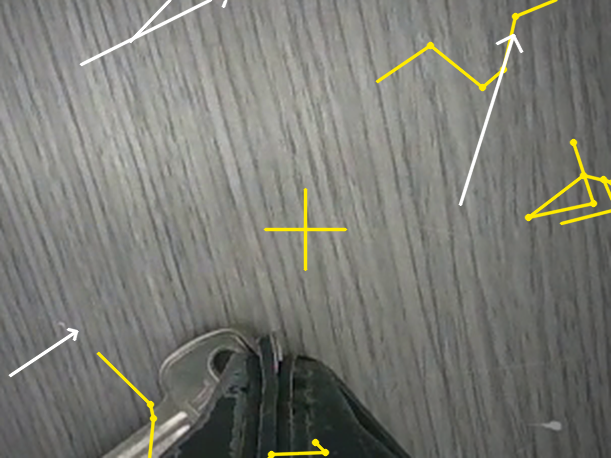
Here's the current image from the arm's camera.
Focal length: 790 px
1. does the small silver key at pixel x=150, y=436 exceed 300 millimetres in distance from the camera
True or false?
False.
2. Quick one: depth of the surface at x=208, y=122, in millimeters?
Approx. 142 millimetres.
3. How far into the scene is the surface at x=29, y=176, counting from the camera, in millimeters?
Approx. 145 millimetres.
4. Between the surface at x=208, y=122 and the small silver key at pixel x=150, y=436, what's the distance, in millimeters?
Approx. 65 millimetres.
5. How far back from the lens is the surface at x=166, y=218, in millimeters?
Approx. 147 millimetres.
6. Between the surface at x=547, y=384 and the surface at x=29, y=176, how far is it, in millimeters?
Approx. 107 millimetres.
